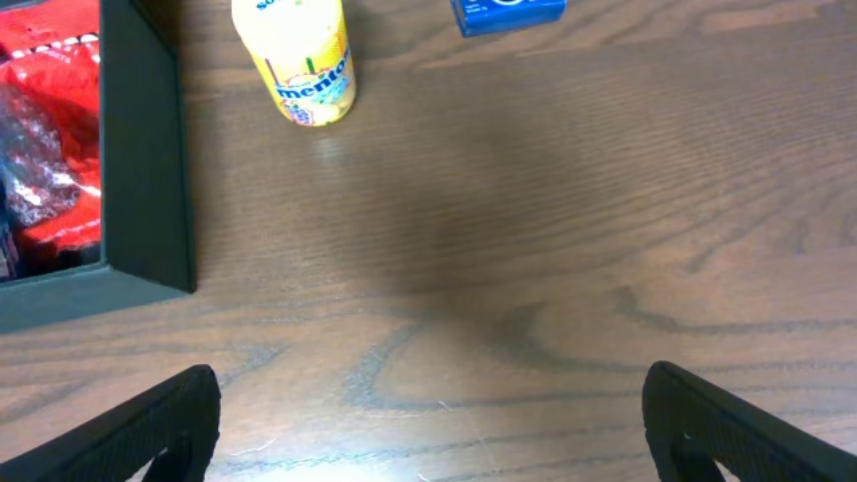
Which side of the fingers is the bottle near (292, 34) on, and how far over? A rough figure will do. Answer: Left by 7 cm.
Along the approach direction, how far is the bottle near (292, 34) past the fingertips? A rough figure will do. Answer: 17 cm.
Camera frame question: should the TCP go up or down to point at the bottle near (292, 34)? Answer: Up.
